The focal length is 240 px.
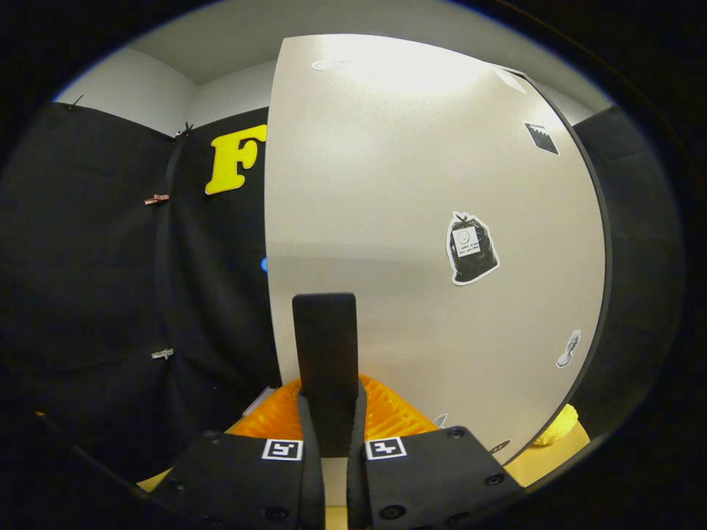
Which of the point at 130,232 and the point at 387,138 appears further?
the point at 130,232

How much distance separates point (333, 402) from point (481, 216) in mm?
162

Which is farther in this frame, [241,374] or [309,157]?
[241,374]

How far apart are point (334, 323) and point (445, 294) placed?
79 mm

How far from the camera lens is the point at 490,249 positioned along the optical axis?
0.15 metres

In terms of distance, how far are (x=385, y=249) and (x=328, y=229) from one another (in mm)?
38

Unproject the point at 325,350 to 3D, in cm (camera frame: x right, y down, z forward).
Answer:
(-1.3, 4.8, 11.0)

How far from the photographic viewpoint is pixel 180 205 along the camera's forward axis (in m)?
0.67

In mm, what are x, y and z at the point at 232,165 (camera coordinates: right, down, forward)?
(-408, -395, 673)

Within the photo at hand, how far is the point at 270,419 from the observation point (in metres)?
0.08

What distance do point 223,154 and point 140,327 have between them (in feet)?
2.71

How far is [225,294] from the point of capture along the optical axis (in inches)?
27.40

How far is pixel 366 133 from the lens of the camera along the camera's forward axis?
0.14 m

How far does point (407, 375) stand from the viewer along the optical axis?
0.15 metres

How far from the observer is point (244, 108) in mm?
721

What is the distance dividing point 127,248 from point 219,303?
488 millimetres

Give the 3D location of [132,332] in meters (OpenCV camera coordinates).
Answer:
(-0.875, 0.305, 0.596)

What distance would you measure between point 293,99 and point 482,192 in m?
0.16

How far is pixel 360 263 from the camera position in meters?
0.14

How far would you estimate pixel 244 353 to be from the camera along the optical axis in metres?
0.71

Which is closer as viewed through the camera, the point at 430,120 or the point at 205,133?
the point at 430,120
